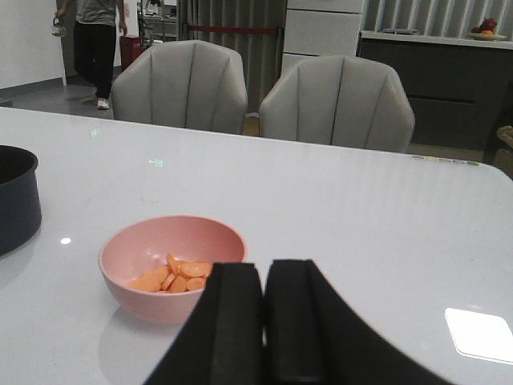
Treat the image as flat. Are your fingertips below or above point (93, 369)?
above
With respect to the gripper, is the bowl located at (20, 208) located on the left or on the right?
left
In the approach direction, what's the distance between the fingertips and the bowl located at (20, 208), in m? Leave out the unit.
0.307
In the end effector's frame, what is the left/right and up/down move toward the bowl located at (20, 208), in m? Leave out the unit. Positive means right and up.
(-0.266, -0.111)
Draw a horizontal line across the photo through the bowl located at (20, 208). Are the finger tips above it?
no
